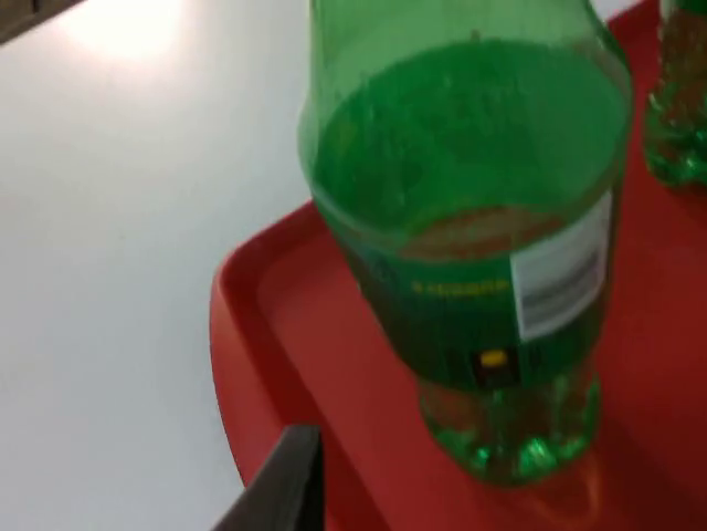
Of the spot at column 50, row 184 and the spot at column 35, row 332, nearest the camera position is the spot at column 35, row 332.
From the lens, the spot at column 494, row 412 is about 19 centimetres away.
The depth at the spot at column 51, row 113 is 48 centimetres.
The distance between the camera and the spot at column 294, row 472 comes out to 9 centimetres.
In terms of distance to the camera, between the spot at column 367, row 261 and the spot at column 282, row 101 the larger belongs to the spot at column 282, row 101.
